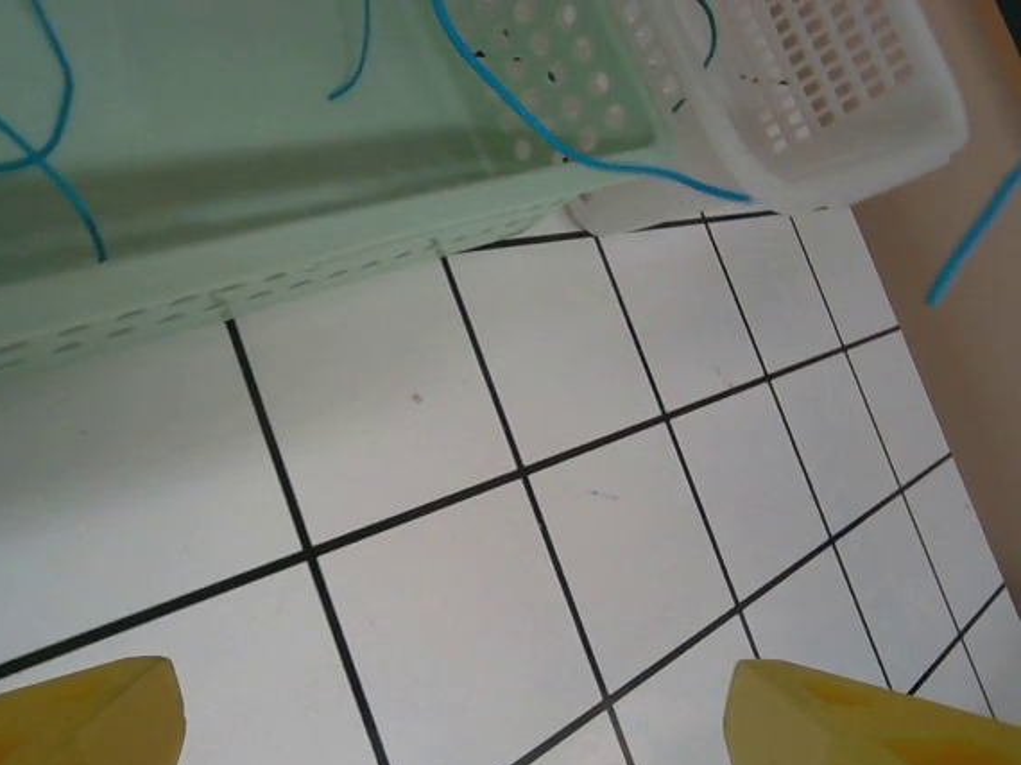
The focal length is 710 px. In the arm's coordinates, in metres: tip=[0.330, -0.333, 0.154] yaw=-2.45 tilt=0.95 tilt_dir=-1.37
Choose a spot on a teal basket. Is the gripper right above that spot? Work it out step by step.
Teal basket: at (242, 192)
Spot straight below the gripper: (183, 686)
Gap right in the image ~ -0.002 m
Gap up in the image ~ 0.168 m
Image right, in the arm's axes = (cos(yaw), sin(yaw)) = (cos(-2.45), sin(-2.45)) = (-0.770, -0.638)
Image up, in the arm's axes = (-sin(yaw), cos(yaw)) = (0.638, -0.770)
Move = gap right * image right + gap up * image up = -0.002 * (-0.770, -0.638) + 0.168 * (0.638, -0.770) = (0.109, -0.128) m
New position = tip + move = (0.330, -0.333) + (0.109, -0.128) = (0.439, -0.461) m
Distance to move = sqrt(0.109**2 + (-0.128)**2) = 0.168 m
Lined up (within 0.02 m)? 0.168 >= 0.02, so no
